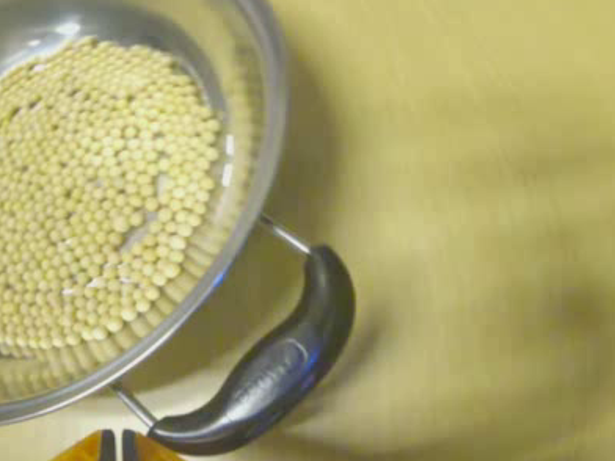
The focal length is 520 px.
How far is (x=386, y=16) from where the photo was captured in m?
0.26

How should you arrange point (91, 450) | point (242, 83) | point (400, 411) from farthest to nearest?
point (242, 83) → point (400, 411) → point (91, 450)

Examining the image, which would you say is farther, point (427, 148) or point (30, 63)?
point (30, 63)

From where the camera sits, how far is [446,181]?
220mm

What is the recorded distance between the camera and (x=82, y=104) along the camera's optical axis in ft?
0.81

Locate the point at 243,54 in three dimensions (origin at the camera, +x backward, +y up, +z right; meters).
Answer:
(-0.204, 0.086, -0.023)

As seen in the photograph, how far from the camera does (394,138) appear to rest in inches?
9.03

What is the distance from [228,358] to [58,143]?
0.15m

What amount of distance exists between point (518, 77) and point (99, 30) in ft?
0.77

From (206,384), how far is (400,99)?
17.3 centimetres

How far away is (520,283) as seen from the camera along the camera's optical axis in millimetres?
201

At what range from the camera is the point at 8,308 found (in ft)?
0.69

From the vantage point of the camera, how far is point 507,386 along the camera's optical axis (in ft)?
0.61

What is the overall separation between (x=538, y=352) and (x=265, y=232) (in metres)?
0.13

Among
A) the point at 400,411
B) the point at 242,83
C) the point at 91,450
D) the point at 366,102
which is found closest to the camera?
the point at 91,450

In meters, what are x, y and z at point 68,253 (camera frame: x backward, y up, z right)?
(-0.218, -0.012, -0.112)

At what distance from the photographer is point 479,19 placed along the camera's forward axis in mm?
252

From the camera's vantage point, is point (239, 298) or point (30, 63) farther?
point (30, 63)

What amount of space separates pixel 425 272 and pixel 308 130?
9.1 centimetres

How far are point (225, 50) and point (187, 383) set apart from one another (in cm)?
16.9

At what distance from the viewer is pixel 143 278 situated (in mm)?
211

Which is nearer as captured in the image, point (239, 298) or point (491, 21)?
point (239, 298)

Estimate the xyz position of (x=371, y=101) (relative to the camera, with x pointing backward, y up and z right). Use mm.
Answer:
(-238, 69, 34)
